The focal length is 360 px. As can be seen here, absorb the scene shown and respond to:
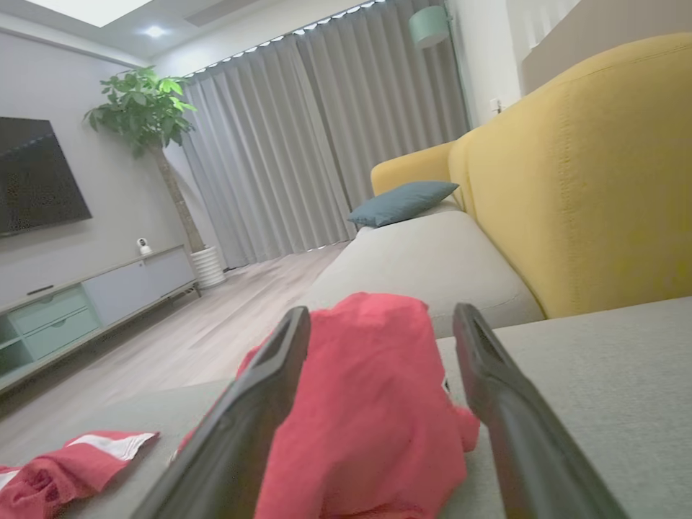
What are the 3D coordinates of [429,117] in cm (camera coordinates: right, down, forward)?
(83.0, -139.2, 355.5)

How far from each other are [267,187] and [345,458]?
407.8 centimetres

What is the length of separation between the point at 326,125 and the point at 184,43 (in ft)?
5.34

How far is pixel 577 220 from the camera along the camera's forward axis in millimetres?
485

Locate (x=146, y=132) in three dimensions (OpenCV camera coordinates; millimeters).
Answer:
(-1760, -1121, 3371)

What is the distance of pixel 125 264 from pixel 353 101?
252.1cm

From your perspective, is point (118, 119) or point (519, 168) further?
point (118, 119)

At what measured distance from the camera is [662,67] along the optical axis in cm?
42.3

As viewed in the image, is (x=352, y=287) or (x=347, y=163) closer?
(x=352, y=287)

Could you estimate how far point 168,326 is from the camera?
8.453 feet

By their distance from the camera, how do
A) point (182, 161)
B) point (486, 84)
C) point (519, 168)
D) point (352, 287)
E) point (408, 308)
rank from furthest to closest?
1. point (182, 161)
2. point (486, 84)
3. point (352, 287)
4. point (519, 168)
5. point (408, 308)

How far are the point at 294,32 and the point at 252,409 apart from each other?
4200 millimetres

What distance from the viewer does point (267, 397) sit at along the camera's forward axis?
0.262ft

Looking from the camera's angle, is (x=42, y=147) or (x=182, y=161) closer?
(x=42, y=147)

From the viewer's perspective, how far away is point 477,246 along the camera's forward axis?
905 millimetres

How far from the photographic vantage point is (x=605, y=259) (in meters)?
0.48

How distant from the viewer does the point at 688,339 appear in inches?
11.55

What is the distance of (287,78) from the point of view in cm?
375.3

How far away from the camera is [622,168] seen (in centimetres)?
44.5

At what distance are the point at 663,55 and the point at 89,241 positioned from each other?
334.7 centimetres

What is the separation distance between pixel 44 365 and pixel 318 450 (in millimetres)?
2479

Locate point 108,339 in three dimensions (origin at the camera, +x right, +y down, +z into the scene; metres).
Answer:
(-1.754, 0.599, 2.714)

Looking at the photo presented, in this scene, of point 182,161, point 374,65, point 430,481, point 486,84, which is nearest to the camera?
point 430,481
